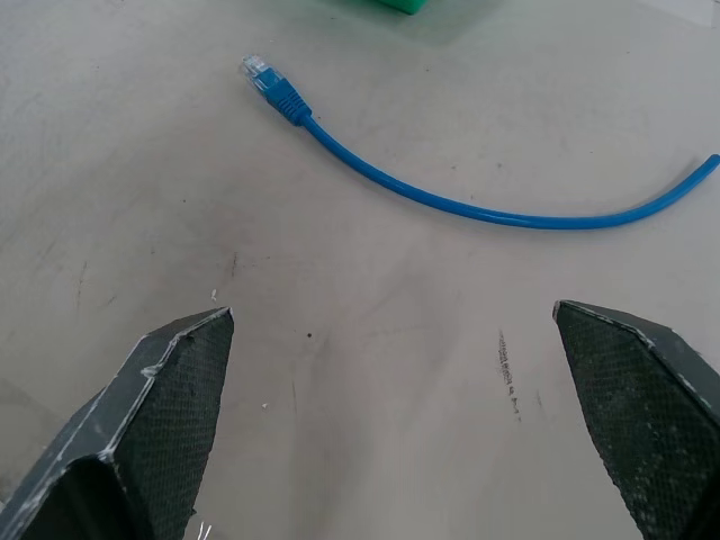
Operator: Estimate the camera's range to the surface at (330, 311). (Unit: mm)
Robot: 149
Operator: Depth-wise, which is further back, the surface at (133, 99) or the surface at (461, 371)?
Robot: surface at (133, 99)
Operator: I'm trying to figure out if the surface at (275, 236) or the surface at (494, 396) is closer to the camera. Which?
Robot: surface at (494, 396)
